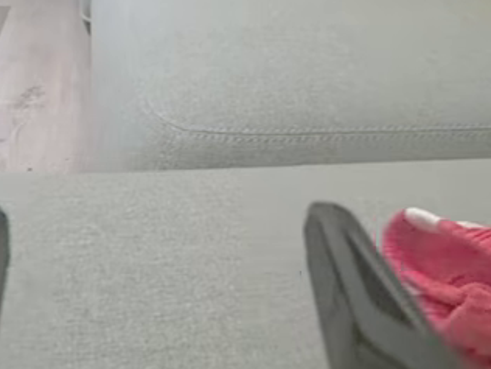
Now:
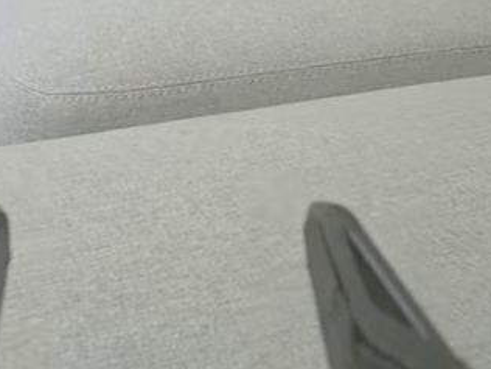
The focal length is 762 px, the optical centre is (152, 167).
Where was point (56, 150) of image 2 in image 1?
[199, 179]
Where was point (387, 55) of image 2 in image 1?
out of view
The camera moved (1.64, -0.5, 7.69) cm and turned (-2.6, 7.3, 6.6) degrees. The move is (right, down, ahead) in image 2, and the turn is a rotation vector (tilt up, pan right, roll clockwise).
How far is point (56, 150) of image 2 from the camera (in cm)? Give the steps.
Match in image 1: (199, 179)
Lens distortion: small
With the camera's turn undone = (199, 179) rotated by (2.6, -7.3, -6.6) degrees = (101, 145)
Disparity in x = 101 - 56 = 45 px
Pixels from centre = 101 - 152 = -51 px
Depth = (focal length * move right - pixels from centre * move ahead) / disparity = (762 * 1.64 - (-51) * 7.69) / 45 = (1249.68 - (-392.19)) / 45 = 1641.87 / 45 = 36.5 cm
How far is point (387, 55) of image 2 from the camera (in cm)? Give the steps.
Match in image 1: out of view, so can't triangulate
Estimated depth ~ 57.9 cm
